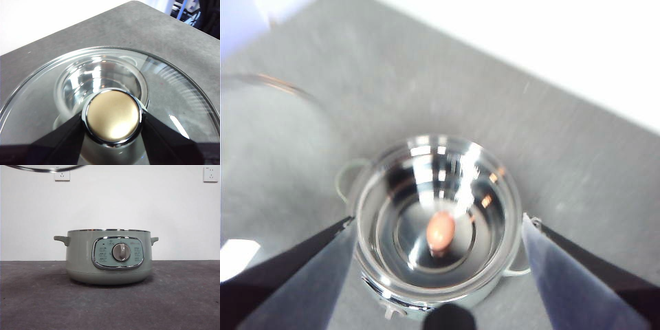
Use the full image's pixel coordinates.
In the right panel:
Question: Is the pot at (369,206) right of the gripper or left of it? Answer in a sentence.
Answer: The pot at (369,206) is positioned to the gripper's left.

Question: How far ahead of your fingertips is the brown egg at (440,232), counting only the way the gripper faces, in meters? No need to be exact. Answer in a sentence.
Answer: The remaining forward travel before the fingers are even with the brown egg at (440,232) is 0.29m.

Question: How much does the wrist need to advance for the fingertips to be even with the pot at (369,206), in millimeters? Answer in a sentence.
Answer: The forward offset of the pot at (369,206) from the gripper's fingertips along the gripper's pointing direction is 278mm.

